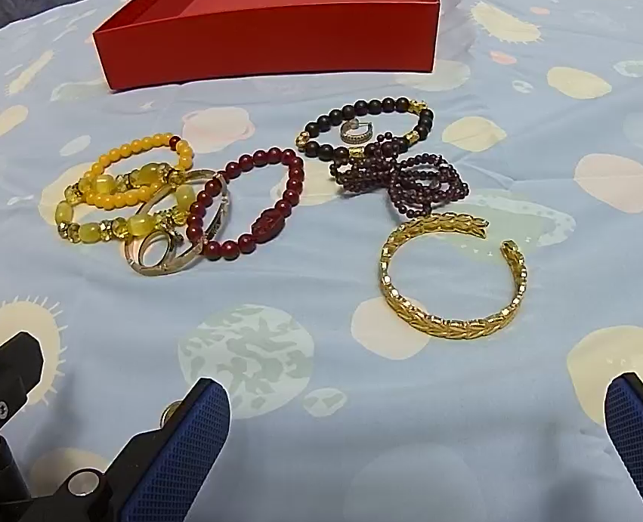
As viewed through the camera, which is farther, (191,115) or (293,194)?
(191,115)

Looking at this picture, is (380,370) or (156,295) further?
(156,295)

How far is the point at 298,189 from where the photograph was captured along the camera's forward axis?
0.218 metres

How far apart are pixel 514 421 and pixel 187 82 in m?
0.290

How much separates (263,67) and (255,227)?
143mm

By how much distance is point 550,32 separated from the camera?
1.030 feet

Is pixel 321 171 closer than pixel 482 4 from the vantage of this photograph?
Yes

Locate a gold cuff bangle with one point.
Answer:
(454,286)

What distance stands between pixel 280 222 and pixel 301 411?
0.280 ft

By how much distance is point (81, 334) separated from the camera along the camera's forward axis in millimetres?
182

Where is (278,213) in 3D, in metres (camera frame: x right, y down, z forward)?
(-0.019, -0.020, 0.204)

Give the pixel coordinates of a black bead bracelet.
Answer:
(367, 128)

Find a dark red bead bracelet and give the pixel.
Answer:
(250, 214)

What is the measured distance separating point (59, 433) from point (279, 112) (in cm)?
20.3

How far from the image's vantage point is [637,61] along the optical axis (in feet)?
0.926

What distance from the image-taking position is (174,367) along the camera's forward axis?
168 millimetres

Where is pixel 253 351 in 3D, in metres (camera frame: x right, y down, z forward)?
(-0.025, 0.033, 0.168)

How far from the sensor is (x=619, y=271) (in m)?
0.168

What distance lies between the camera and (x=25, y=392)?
12.9 centimetres

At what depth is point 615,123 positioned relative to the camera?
0.232 meters
